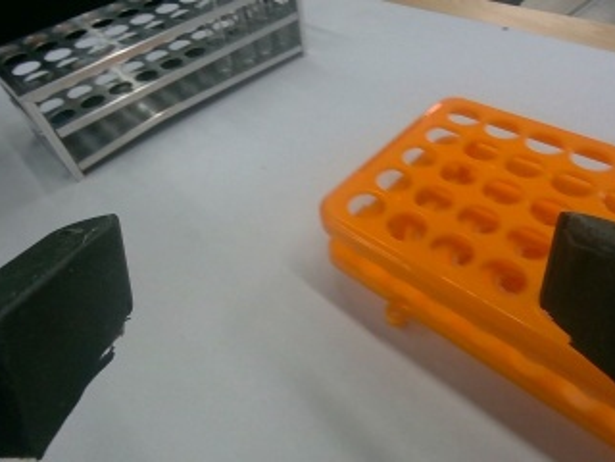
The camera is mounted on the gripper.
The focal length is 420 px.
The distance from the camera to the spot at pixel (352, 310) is 217 millimeters.
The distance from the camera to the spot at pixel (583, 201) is 184 millimeters.
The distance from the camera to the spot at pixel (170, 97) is 340 millimeters.
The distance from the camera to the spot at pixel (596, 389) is 138 millimeters.
